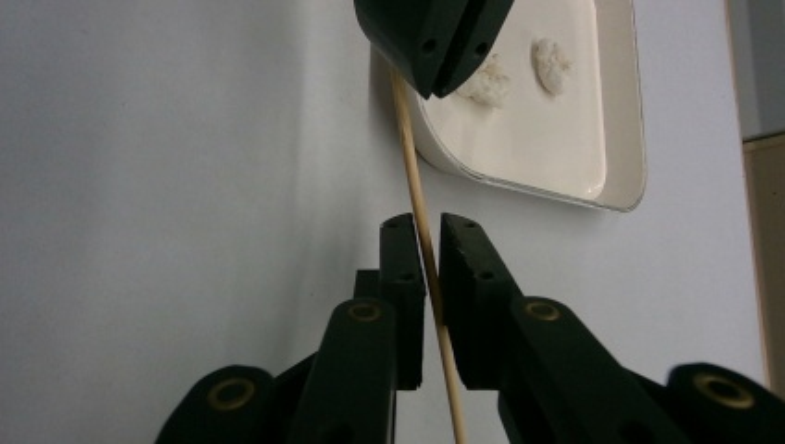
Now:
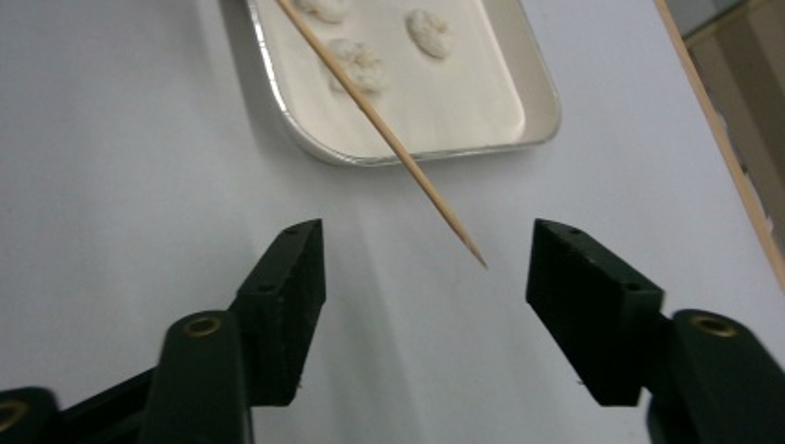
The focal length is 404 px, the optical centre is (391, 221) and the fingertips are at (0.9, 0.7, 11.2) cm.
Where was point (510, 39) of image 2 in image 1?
[616, 99]
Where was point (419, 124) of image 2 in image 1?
[518, 153]
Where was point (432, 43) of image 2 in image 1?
[551, 77]
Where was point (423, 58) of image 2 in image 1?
[537, 88]
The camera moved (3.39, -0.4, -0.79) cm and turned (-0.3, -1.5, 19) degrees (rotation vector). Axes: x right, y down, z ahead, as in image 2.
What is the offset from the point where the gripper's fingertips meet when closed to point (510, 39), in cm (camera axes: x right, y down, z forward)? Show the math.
Match in image 1: (616, 99)
Lens distortion: small
Without the rotation = (616, 99) rotated by (0.3, 1.5, -19) degrees = (577, 26)
Parallax in x = 577 − 510 = 67 px
Pixels from centre = 577 − 391 = 186 px
Depth = (focal length × move right − pixels from centre × move ahead) / parallax = (404 × 3.39 − 186 × (-0.79)) / 67 = (1369.56 − (-146.94)) / 67 = 1516.5 / 67 = 22.6 cm
Right of the camera = (x − centre x) × depth / focal length = (510 − 391) × 22.6 / 404 = 6.7 cm
Down from the camera = (y − centre y) × depth / focal length = (39 − 221) × 22.6 / 404 = -10.2 cm
From the fingertips = (right, down, depth) − fingertips = (6.7, -10.2, 22.6) − (0.9, 0.7, 11.2) = (5.8, -10.9, 11.4) cm
Between the fingers? no
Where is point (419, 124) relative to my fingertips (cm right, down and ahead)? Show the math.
Match in image 1: (518, 153)
Lens distortion: small
Without the rotation = (518, 153) rotated by (0.3, 1.5, -19) degrees = (500, 111)
Parallax in x = 500 − 419 = 81 px
Pixels from centre = 500 − 391 = 109 px
Depth = (focal length × move right − pixels from centre × move ahead) / parallax = (404 × 3.39 − 109 × (-0.79)) / 81 = (1369.56 − (-86.11)) / 81 = 1455.67 / 81 = 18.0 cm
Right of the camera = (x − centre x) × depth / focal length = (419 − 391) × 18.0 / 404 = 1.2 cm
Down from the camera = (y − centre y) × depth / focal length = (124 − 221) × 18.0 / 404 = -4.3 cm
From the fingertips = (right, down, depth) − fingertips = (1.2, -4.3, 18.0) − (0.9, 0.7, 11.2) = (0.3, -5.0, 6.8) cm
Between the fingers? no
